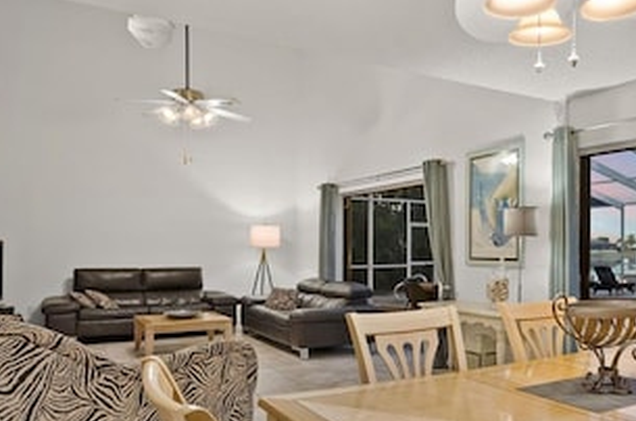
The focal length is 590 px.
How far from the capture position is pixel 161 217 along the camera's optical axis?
8.48 m

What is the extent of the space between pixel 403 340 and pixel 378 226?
6228 millimetres

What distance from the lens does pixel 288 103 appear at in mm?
9216

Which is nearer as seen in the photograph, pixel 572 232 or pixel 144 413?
pixel 144 413

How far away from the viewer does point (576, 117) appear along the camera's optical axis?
167 inches

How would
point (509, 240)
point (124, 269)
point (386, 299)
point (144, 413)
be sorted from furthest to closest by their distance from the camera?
point (124, 269)
point (386, 299)
point (509, 240)
point (144, 413)

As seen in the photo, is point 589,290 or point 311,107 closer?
point 589,290

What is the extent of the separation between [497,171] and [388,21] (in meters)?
2.78

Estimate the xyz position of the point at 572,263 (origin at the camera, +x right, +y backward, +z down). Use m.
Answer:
(1.94, -4.22, 0.40)

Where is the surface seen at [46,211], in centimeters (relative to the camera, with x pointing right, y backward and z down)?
(-326, -794, 4)

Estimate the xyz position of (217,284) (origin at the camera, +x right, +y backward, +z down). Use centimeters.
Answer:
(-135, -869, 107)

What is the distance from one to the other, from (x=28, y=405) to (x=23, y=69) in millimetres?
6295

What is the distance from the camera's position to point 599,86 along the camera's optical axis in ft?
12.6

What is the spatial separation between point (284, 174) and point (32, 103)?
3.28 meters

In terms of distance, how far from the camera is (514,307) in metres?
2.33

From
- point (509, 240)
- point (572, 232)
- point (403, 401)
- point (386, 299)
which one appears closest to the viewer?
point (403, 401)

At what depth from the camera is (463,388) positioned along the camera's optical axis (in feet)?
5.66

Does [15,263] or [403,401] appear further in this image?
[15,263]

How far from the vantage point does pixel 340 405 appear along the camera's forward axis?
158 centimetres

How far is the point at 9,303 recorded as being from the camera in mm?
7672

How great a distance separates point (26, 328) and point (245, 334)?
5.20m

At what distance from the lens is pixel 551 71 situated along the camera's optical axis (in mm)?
3584

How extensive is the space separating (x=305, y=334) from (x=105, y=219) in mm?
3577
